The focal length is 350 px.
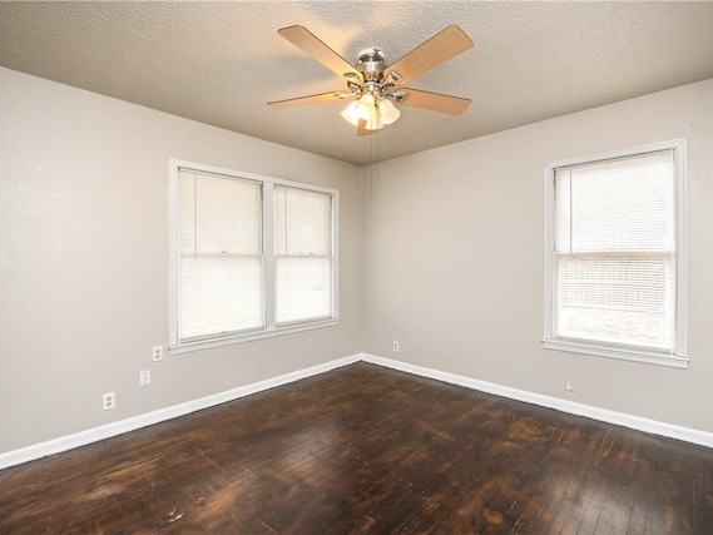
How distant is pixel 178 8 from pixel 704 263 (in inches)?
150

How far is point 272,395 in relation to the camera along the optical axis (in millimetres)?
3707

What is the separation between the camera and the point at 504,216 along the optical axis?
3.55 meters

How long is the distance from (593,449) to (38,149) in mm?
4580

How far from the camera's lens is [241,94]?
2827 millimetres

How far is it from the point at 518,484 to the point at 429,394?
1523 millimetres

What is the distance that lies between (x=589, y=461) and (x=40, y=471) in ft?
12.2

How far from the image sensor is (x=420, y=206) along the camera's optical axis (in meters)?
4.28

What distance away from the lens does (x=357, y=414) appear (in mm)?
3215

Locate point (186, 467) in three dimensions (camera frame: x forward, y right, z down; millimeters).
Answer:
(2441, -1150, 1362)

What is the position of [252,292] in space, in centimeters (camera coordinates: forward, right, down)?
(387, -112, 27)

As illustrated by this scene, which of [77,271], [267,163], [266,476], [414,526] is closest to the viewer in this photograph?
[414,526]

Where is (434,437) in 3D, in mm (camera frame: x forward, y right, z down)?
(2757, 622, 1351)

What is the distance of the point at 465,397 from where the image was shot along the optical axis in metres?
3.53

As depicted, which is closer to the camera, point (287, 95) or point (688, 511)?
point (688, 511)

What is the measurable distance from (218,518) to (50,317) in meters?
1.92

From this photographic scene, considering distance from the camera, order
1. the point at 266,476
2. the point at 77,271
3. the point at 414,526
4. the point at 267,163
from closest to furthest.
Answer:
the point at 414,526 → the point at 266,476 → the point at 77,271 → the point at 267,163

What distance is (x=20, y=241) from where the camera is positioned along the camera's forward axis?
2562 millimetres

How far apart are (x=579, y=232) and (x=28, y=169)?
437cm

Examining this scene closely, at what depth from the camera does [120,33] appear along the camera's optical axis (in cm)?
211

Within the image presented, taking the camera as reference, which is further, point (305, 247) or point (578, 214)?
point (305, 247)

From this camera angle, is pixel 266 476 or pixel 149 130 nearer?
pixel 266 476

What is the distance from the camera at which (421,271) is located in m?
4.28
